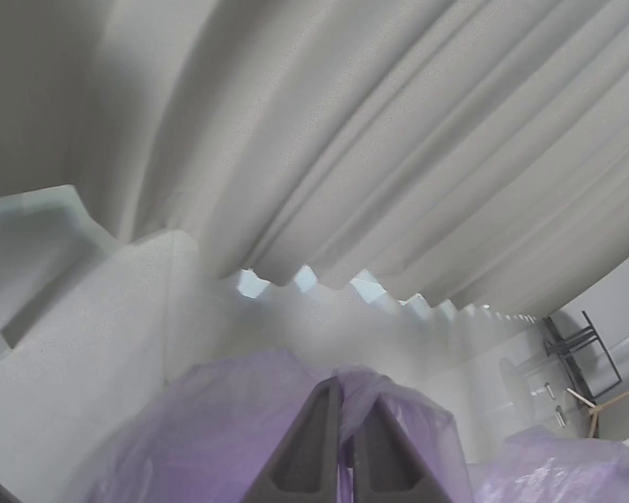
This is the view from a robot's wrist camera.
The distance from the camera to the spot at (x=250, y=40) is 25 cm.
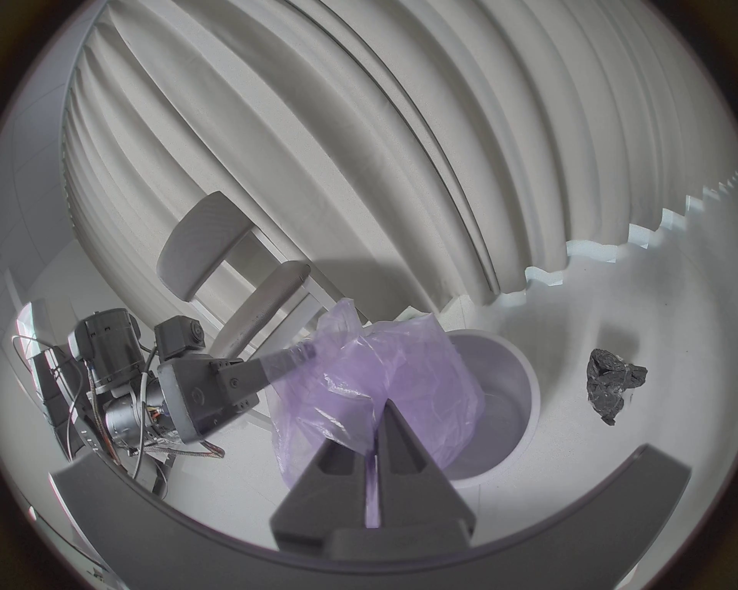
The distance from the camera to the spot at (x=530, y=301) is 47 cm.
